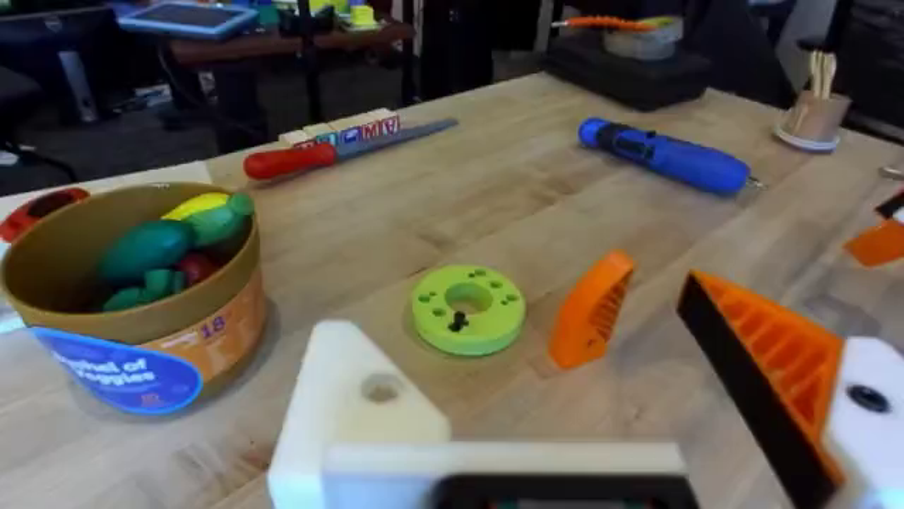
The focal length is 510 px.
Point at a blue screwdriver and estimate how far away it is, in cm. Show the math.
Position in the image: (698, 164)
Edges: (581, 127), (759, 186)
Apparent size = √((759 - 581)² + (186 - 127)²) = 188 px
Real size ≈ 22.3 cm
Depth = focal length · real size / apparent size = 510 · 22.3 / 188 = 60.5 cm
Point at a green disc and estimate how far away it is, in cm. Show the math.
Position in the image: (466, 297)
Edges: (413, 311), (524, 311)
Apparent size = 524 - 413 = 111 px
Real size ≈ 8.5 cm
Depth = focal length · real size / apparent size = 510 · 8.5 / 111 = 39.1 cm
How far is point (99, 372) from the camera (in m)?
0.286
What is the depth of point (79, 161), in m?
2.401
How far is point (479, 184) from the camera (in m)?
0.589
